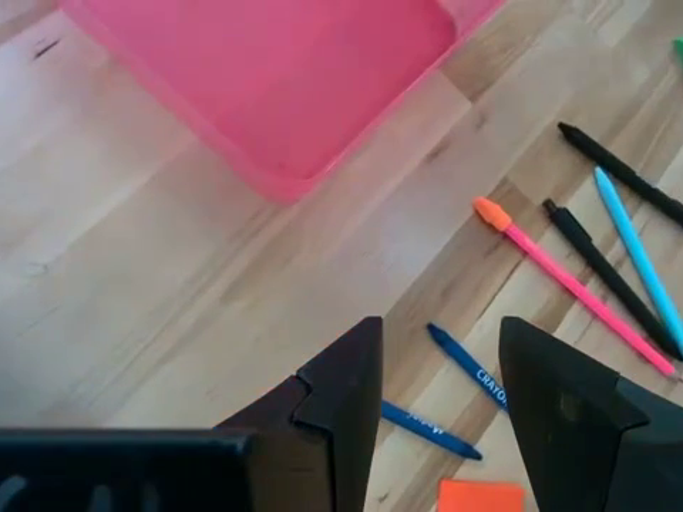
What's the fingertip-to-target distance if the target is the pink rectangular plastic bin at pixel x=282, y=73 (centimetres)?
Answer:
Around 20.5 centimetres to the pink rectangular plastic bin at pixel x=282, y=73.
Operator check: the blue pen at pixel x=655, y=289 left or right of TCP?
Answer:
That's right.
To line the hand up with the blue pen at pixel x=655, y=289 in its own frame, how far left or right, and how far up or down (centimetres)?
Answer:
The sideways and vertical offset from the gripper's axis to the blue pen at pixel x=655, y=289 is 15.7 centimetres right and 6.9 centimetres down.
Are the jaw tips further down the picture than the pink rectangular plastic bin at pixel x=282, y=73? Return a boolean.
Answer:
True.
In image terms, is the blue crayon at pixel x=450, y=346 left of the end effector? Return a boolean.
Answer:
False
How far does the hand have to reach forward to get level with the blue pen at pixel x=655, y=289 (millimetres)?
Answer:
About 189 millimetres, forward only.
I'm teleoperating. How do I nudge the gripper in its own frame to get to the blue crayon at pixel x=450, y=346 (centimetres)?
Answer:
In the end effector's frame, the offset from the fingertips to the blue crayon at pixel x=450, y=346 is 1.4 centimetres right, 8.0 centimetres down and 13.3 centimetres forward.
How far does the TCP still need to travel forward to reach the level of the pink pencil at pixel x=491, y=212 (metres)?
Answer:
Approximately 0.174 metres.
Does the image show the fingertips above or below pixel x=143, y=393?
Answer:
In the image, the fingertips are above pixel x=143, y=393.
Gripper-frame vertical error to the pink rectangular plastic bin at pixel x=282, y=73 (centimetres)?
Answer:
For the arm to point straight at the pink rectangular plastic bin at pixel x=282, y=73, its up/down shift in the tool frame is 6.6 centimetres up.
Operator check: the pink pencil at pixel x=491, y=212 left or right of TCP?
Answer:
I'm going with right.
